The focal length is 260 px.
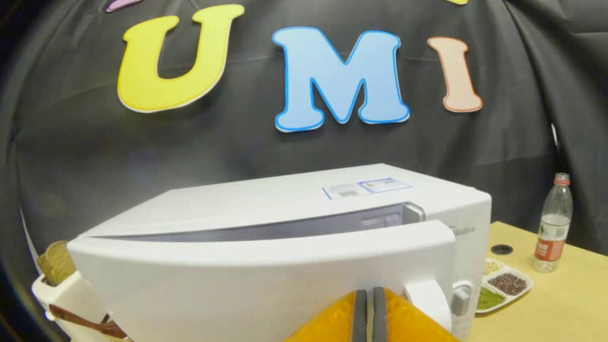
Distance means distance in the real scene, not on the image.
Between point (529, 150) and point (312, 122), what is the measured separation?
32.06 inches

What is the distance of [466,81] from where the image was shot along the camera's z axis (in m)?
0.672

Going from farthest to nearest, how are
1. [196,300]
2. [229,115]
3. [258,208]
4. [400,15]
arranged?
[400,15] → [229,115] → [258,208] → [196,300]

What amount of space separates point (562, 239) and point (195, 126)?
833 millimetres

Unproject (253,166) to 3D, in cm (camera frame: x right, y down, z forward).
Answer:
(-11.7, -1.3, 58.1)

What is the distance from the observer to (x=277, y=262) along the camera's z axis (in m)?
0.136

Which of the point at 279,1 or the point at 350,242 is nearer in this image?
the point at 350,242

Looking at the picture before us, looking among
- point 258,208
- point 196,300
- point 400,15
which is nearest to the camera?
point 196,300

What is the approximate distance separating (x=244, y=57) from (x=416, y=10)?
595 millimetres

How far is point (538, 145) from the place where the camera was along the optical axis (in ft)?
2.211

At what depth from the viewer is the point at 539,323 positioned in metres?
0.198

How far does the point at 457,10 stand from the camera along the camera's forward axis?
68.1 centimetres

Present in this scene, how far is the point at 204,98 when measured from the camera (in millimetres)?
547

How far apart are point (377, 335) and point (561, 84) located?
1.117m

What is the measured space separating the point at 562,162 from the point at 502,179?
307 mm

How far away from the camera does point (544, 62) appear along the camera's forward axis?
588 millimetres

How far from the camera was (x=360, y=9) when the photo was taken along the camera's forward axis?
61.0 cm

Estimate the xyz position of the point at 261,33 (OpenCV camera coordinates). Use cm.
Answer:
(-13.1, -39.2, 56.4)

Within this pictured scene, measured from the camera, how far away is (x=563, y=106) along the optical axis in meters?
0.546

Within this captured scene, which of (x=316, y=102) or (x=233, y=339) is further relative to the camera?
(x=316, y=102)

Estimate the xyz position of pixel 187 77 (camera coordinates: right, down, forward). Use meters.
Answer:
(-0.295, -0.247, 0.535)

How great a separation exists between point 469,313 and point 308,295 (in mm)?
212

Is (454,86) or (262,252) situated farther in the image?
(454,86)
